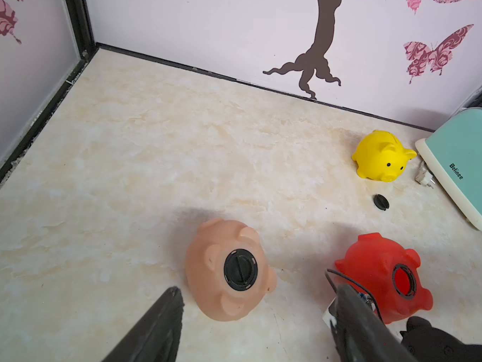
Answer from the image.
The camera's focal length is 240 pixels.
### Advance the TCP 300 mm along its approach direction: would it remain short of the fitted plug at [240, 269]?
No

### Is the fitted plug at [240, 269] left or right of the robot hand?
Left

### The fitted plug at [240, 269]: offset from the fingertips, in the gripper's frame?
18 mm to the left, 145 mm down, 141 mm forward

